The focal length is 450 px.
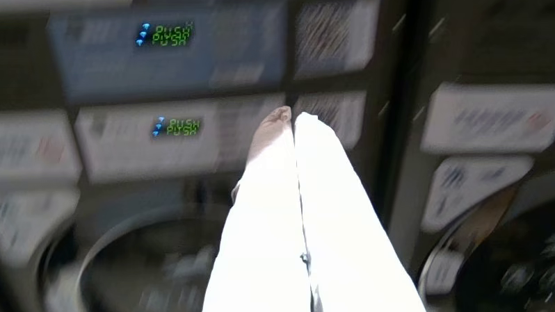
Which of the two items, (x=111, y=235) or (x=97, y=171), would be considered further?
(x=111, y=235)

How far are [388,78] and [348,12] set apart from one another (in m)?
0.14

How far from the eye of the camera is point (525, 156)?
723 mm

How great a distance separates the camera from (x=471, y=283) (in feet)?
2.97

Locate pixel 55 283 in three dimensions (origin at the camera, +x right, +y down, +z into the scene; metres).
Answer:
(-0.391, 0.225, 0.774)

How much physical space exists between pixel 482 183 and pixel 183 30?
527 millimetres

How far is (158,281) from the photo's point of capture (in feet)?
2.70

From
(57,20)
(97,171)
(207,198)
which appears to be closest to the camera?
(57,20)

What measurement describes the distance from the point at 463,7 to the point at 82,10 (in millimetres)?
463

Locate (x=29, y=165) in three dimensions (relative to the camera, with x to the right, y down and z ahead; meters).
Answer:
(-0.350, 0.014, 0.620)

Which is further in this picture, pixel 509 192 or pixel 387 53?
pixel 509 192

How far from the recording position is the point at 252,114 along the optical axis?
24.84 inches

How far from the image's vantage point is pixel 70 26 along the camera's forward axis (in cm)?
51.4

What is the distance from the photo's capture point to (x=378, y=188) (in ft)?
2.70

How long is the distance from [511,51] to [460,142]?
0.15 meters

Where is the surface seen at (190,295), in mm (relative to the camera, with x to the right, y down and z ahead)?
(-167, 265, 852)

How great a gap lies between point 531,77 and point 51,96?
638 mm

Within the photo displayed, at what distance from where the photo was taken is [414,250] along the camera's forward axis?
84.5 centimetres

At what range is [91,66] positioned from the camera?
0.55 metres

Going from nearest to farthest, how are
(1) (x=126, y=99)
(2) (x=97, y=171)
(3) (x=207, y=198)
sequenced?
(1) (x=126, y=99) → (2) (x=97, y=171) → (3) (x=207, y=198)

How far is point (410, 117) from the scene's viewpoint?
28.02 inches

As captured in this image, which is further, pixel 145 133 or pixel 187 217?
pixel 187 217

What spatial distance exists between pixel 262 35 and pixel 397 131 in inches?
11.75
